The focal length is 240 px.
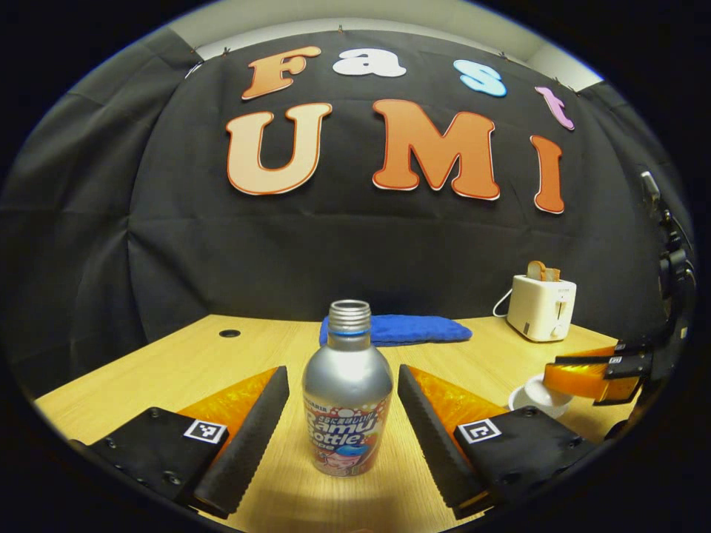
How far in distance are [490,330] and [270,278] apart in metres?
0.599

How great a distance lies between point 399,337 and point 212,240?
51.8 cm

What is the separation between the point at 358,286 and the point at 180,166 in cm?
62.9

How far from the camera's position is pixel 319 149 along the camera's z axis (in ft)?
1.640

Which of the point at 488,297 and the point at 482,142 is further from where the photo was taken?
the point at 488,297

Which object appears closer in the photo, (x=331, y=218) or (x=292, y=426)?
(x=292, y=426)

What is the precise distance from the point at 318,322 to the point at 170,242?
1.593 ft

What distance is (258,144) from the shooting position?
48.2 cm

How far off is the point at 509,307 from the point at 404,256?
1.266 ft

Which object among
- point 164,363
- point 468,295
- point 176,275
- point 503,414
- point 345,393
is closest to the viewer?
point 503,414

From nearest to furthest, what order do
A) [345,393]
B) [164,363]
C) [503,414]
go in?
[503,414]
[345,393]
[164,363]

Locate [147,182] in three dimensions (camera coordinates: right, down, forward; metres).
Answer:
(-0.609, -0.292, 0.452)

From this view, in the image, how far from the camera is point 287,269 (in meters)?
0.563

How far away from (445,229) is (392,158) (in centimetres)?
24.5

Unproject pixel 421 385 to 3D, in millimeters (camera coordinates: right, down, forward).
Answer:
(40, 79, 120)

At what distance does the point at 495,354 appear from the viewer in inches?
15.43

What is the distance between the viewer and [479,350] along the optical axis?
42.0 centimetres

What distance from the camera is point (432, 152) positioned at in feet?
1.716

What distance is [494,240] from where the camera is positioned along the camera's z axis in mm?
606

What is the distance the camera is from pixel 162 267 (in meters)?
0.509

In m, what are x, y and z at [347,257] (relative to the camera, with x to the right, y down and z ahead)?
(-0.019, -0.026, 0.573)

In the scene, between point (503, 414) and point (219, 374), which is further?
point (219, 374)

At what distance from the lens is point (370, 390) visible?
121mm
